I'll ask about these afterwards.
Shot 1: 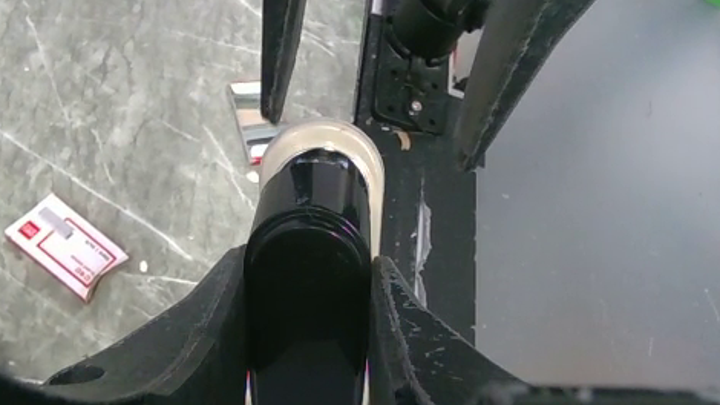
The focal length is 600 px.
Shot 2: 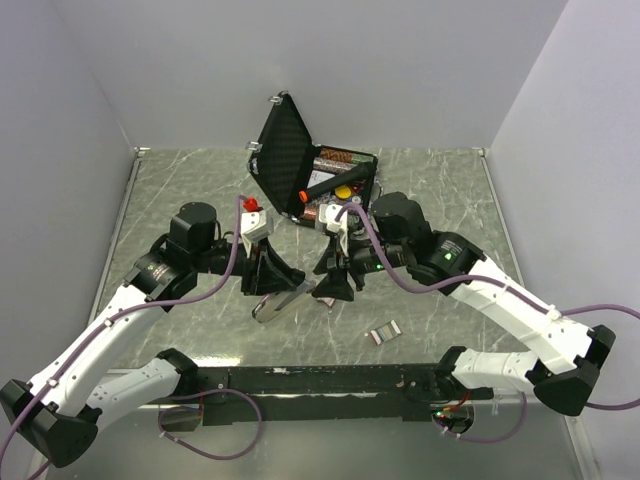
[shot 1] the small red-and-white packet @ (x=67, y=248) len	6.3 cm
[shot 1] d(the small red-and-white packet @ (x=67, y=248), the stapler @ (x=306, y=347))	33.9 cm
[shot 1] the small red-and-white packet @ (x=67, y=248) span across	3.8 cm
